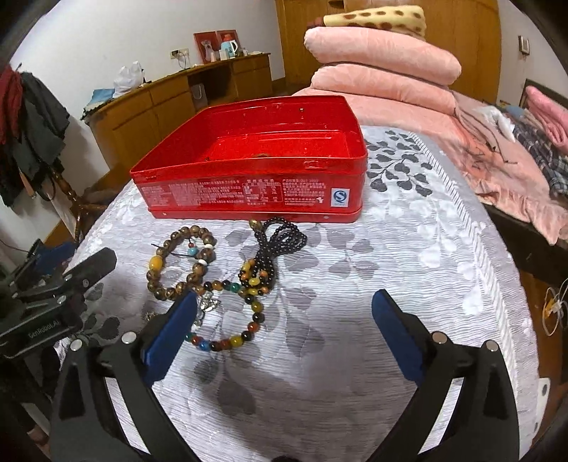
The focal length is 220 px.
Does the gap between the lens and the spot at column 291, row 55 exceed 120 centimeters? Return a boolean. True
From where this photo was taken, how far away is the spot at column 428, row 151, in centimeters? 29 centimeters.
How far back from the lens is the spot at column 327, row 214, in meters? 0.19 meters.
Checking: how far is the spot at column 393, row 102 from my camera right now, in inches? 26 inches.
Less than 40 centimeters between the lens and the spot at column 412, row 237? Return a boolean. True
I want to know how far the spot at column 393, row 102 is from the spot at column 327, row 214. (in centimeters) 78 centimeters.
